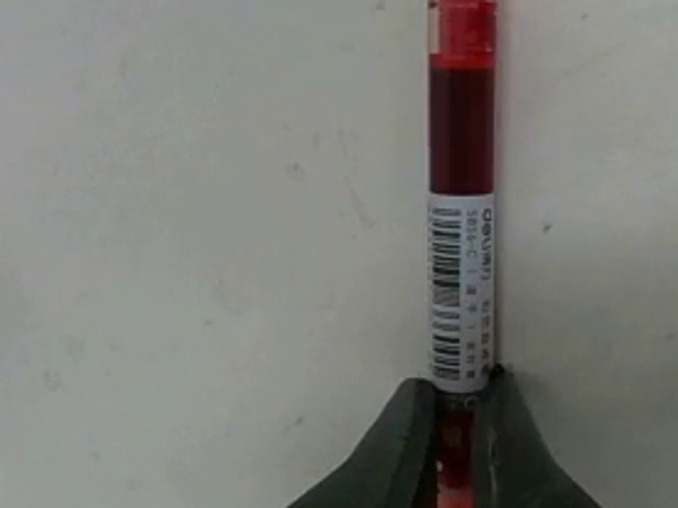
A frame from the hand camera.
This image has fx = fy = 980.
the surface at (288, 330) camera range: 165 mm
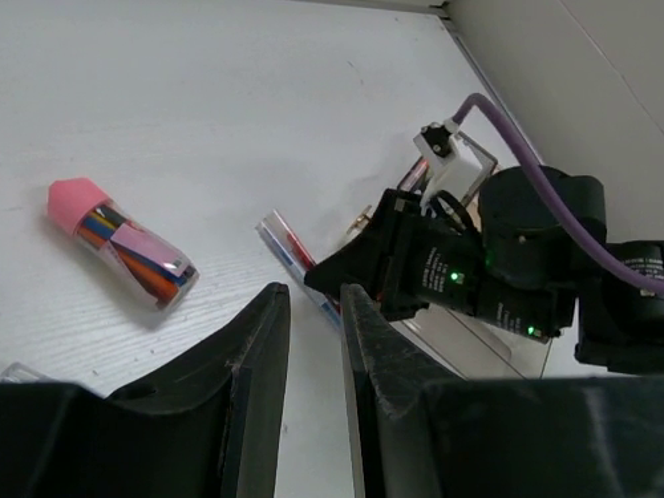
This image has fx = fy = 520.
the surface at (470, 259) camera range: 363 mm
